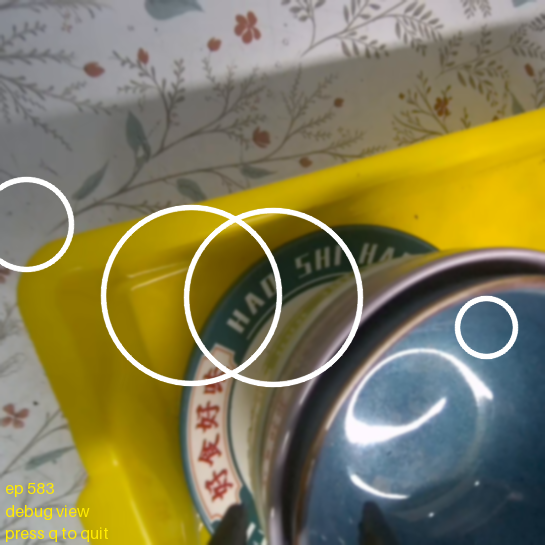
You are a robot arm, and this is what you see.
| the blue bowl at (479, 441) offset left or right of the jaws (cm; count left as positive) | -8.9 |
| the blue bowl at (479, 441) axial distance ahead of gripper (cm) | 6.9 |
